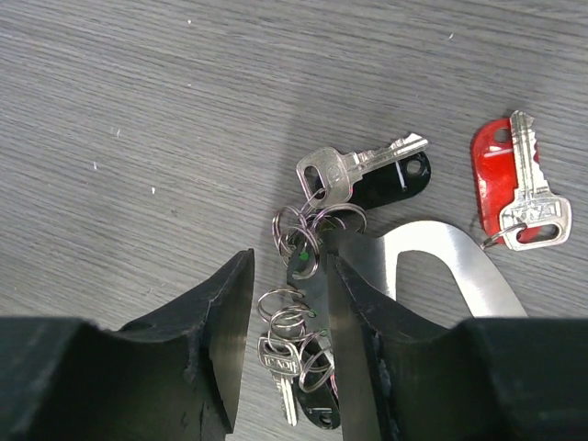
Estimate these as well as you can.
depth of the silver key located at (280, 363)
Tell me briefly. 18.0 cm.
Report the depth value at the spot at pixel (439, 123). Tell me briefly. 14.0 cm from the camera.
please estimate depth for the spot at pixel (128, 267)
Tell me briefly. The spot at pixel (128, 267) sits about 19.2 cm away.
Which lies at a shorter distance from the camera: the spot at pixel (383, 15) or the spot at pixel (281, 298)? Tell me briefly. The spot at pixel (383, 15) is in front.
